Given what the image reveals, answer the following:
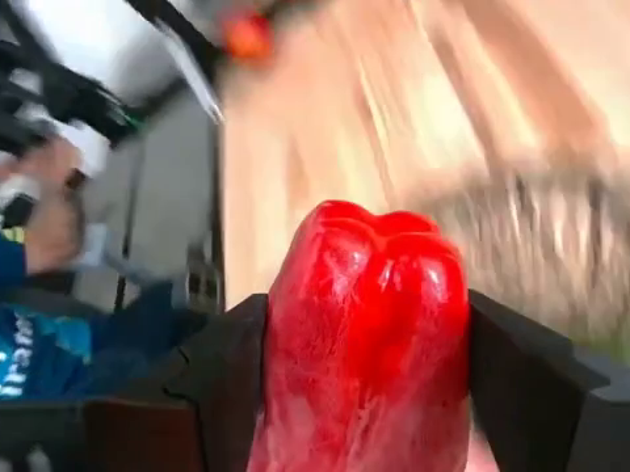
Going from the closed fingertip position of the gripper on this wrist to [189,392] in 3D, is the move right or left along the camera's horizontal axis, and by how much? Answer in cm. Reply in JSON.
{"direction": "left", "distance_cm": 3.1}

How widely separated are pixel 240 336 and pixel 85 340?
88.7 centimetres

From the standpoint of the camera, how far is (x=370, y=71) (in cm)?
50.8

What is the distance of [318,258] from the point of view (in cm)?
8.8

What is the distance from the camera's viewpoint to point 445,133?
0.41 m

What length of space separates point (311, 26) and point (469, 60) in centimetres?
28.1

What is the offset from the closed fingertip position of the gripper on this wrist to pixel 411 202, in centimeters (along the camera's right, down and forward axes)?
(7.8, -5.0, 29.0)

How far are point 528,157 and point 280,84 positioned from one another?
0.38 m

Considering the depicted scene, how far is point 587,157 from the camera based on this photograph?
322mm

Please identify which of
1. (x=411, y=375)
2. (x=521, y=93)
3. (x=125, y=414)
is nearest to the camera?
(x=125, y=414)

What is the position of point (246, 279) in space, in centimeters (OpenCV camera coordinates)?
(-7.8, 5.0, 48.5)

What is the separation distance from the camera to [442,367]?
0.09 metres

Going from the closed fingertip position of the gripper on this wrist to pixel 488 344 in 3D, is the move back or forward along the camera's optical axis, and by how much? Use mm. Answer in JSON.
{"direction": "back", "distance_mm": 25}

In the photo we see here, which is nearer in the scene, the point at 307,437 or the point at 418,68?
the point at 307,437

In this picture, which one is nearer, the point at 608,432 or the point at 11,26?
the point at 608,432

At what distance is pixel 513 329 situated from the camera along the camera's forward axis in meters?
0.08

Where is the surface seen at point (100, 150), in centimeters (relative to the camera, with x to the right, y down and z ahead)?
(-41.6, -16.7, 83.1)

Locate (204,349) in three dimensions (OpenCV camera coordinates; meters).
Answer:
(-0.019, 0.019, 0.073)

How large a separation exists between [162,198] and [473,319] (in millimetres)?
641

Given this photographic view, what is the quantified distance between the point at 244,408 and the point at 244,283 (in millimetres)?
405

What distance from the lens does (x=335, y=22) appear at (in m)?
0.59

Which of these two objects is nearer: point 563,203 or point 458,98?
point 563,203

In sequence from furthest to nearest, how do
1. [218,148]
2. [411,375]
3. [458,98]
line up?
[218,148], [458,98], [411,375]

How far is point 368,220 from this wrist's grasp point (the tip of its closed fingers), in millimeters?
24

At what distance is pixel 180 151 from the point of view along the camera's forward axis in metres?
0.69

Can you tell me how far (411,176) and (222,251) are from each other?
0.821 ft

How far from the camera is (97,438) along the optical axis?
38mm
